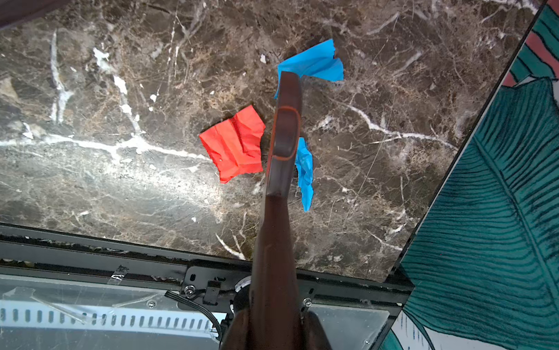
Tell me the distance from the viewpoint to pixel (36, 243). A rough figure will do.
It's roughly 24 centimetres from the lens.
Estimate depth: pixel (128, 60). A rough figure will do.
It's 22 centimetres away.
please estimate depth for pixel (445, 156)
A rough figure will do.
Roughly 35 centimetres.
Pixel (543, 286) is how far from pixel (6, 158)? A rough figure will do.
Somewhere around 61 centimetres.
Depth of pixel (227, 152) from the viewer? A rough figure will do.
It's roughly 26 centimetres from the lens.
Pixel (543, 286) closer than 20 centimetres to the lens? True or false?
false
